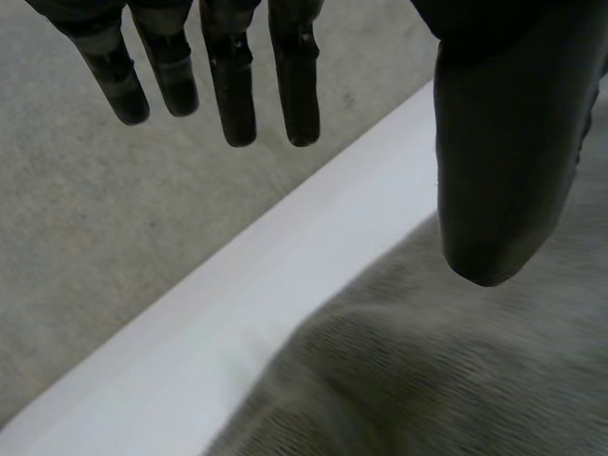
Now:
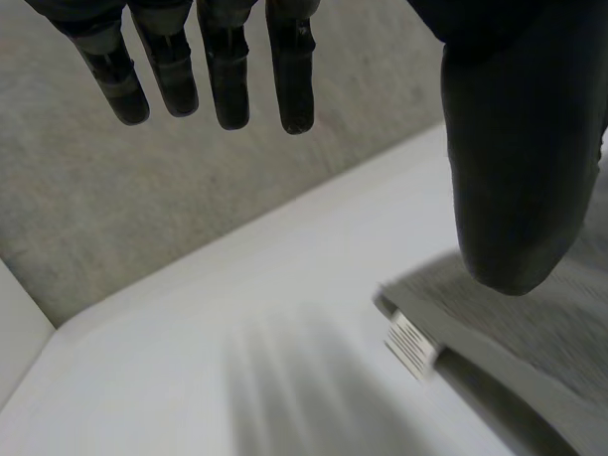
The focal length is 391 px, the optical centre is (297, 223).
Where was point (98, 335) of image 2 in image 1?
[48, 440]
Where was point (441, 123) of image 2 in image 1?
[376, 124]
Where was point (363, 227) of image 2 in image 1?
[335, 244]
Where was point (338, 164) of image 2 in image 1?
[284, 183]
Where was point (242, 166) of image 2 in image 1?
[183, 203]
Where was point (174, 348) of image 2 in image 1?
[153, 436]
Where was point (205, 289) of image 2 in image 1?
[172, 352]
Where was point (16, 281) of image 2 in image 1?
out of view
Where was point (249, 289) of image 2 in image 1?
[227, 341]
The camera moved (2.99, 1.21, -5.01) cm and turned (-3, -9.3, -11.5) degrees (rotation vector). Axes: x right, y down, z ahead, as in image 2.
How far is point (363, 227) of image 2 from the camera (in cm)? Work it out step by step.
In image 1: (335, 244)
Lens distortion: small
Corrected for the turn = (335, 244) rotated by (3, 9.3, 11.5) degrees = (397, 238)
Disparity in x = 397 - 363 = 34 px
Pixels from centre = 397 - 297 = 100 px
Depth = (focal length * move right - pixels from centre * move ahead) / disparity = (391 * 2.99 - 100 * (-5.01)) / 34 = (1169.09 - (-501)) / 34 = 1670.09 / 34 = 49.1 cm
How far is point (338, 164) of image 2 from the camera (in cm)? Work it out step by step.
In image 1: (284, 183)
Lens distortion: small
Corrected for the turn = (284, 183) rotated by (3, 9.3, 11.5) degrees = (358, 166)
Disparity in x = 358 - 338 = 20 px
Pixels from centre = 358 - 297 = 61 px
Depth = (focal length * move right - pixels from centre * move ahead) / disparity = (391 * 2.99 - 61 * (-5.01)) / 20 = (1169.09 - (-305.61)) / 20 = 1474.7 / 20 = 73.7 cm
